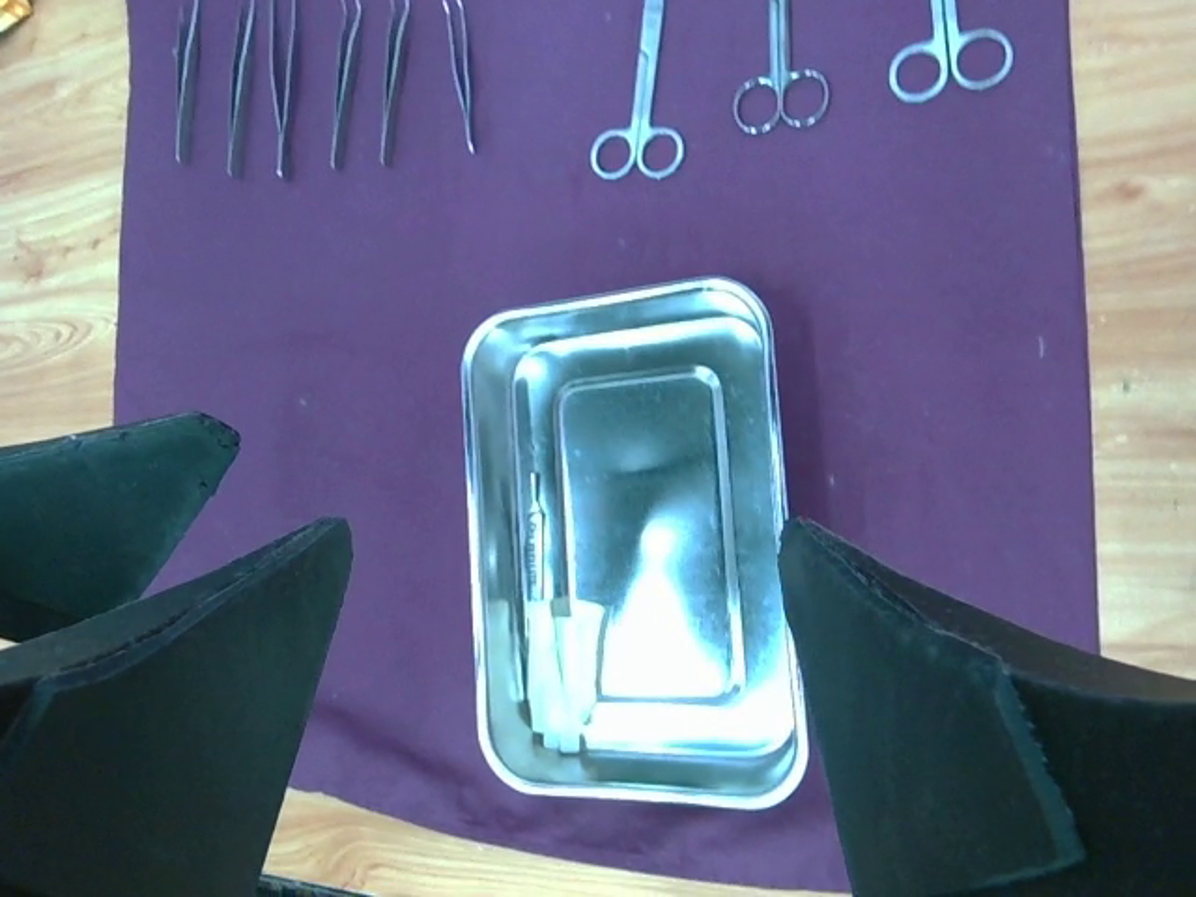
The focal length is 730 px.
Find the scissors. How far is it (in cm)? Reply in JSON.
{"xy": [948, 42], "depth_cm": 34.9}
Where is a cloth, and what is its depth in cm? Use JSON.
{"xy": [305, 309], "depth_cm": 47.2}
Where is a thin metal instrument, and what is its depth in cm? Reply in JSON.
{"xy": [782, 75], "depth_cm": 37.6}
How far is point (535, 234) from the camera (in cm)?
42.0
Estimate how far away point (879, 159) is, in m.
0.358
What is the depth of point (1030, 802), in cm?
6.6
